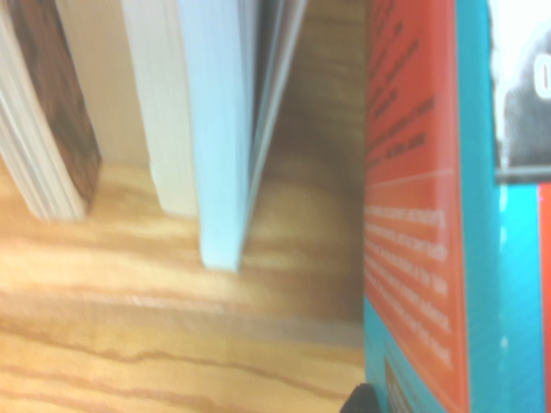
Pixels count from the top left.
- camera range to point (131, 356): 48 cm
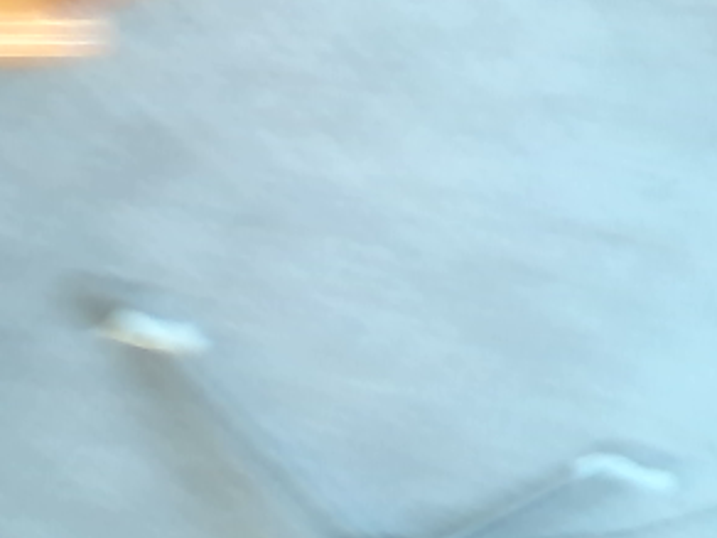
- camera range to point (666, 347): 78 cm
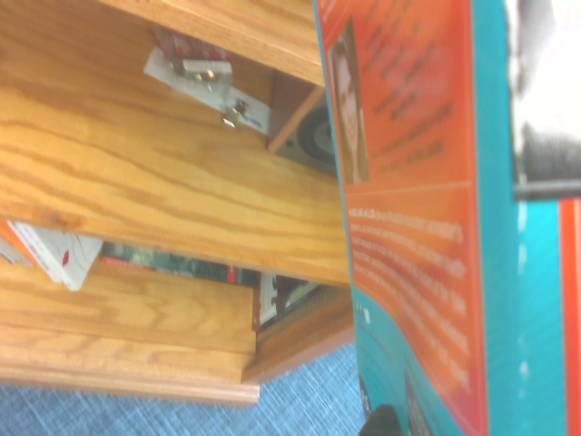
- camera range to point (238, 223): 71 cm
